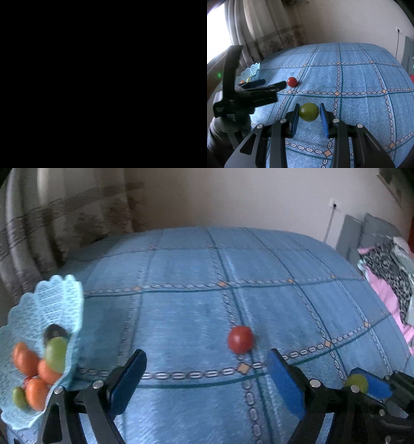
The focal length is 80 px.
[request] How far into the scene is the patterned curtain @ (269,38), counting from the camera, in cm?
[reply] 52.7cm
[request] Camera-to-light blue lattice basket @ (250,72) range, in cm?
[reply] 34.7cm
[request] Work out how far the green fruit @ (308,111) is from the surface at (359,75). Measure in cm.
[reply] 17.8cm
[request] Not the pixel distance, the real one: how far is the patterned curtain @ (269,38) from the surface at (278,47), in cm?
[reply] 12.2cm
